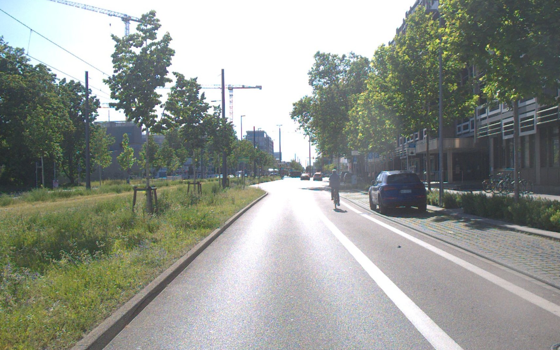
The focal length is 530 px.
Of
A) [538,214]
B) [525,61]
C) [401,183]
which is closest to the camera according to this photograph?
[538,214]

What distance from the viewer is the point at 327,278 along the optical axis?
822 centimetres

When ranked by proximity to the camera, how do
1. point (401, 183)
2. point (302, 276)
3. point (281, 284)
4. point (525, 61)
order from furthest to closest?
1. point (401, 183)
2. point (525, 61)
3. point (302, 276)
4. point (281, 284)

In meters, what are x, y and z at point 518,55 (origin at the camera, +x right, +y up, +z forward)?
(6.88, 3.29, 15.16)

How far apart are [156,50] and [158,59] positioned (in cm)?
115

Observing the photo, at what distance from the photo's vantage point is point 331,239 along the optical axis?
13331mm

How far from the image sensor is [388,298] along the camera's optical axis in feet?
22.6

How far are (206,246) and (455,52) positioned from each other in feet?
35.5

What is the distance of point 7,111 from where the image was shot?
201ft

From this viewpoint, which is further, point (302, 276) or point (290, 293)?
point (302, 276)

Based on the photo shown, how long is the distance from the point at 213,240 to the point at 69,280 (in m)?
4.97

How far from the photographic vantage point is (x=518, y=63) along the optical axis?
15.1m

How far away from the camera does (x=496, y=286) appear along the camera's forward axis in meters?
7.55

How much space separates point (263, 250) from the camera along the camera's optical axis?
11323 mm

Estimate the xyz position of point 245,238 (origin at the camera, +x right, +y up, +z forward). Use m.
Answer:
(-0.89, -1.54, 13.53)

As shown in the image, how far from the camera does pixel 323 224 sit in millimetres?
17404

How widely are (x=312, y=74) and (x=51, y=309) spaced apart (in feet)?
215

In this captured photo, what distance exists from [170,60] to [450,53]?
28.3 feet

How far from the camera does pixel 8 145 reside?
70625mm

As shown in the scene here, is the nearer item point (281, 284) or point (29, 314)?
point (29, 314)

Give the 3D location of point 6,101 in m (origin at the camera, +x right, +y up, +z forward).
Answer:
(-30.68, 7.89, 59.76)

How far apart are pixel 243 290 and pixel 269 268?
5.85 feet

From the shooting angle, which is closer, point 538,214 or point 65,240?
point 65,240
